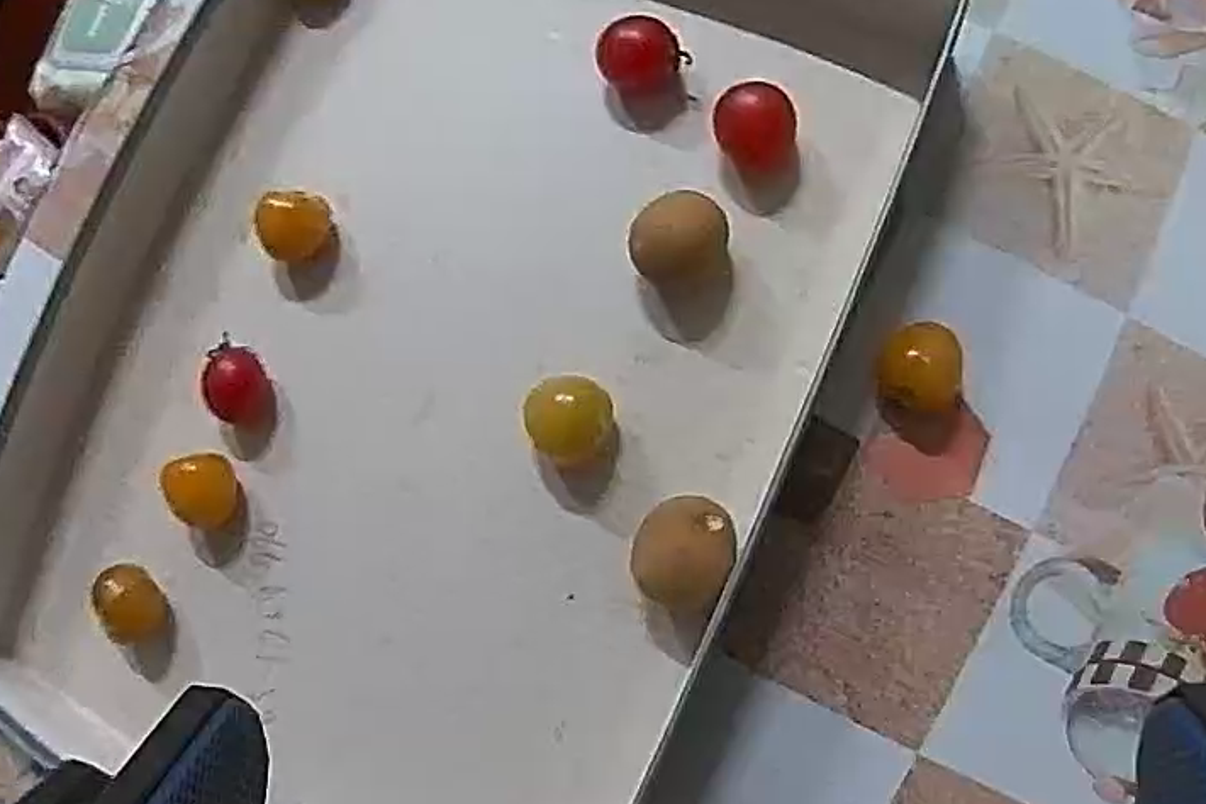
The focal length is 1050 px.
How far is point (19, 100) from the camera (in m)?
0.494
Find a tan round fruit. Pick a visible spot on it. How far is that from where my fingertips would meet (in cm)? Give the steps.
Where the fingertips would meet: at (707, 687), depth ≈ 12.9 cm
Tan round fruit: at (682, 555), depth ≈ 24.1 cm
Ahead = object depth - fingertip depth = 24.1 - 12.9 = 11.2 cm
Right of the fingertips ≈ -0.5 cm
Down from the fingertips ≈ 0.0 cm
Distance = sqrt(ahead^2 + right^2 + down^2) = sqrt(11.2^2 + (-0.5)^2 + 0.0^2) = 11.2 cm
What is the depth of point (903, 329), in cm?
25.6
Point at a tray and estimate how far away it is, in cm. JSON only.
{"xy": [465, 684], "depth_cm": 26.0}
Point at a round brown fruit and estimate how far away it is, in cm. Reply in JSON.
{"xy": [126, 601], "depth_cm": 25.4}
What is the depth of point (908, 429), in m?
0.266
